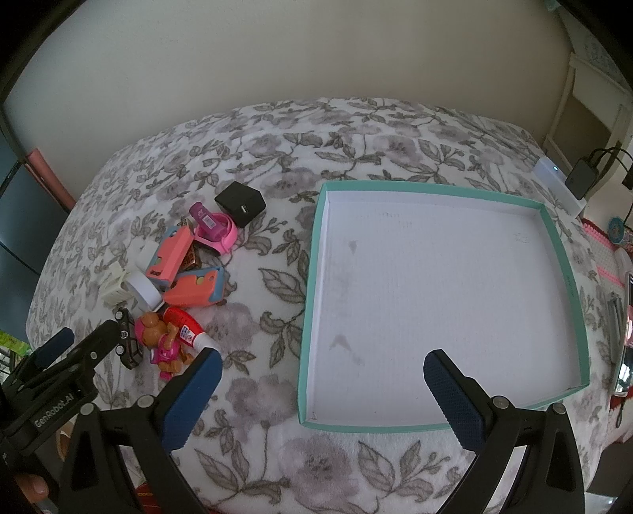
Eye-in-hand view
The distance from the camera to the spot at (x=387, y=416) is 0.17 meters.
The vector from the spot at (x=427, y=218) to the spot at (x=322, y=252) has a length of 0.12 meters.
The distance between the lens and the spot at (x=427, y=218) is 0.25 meters.
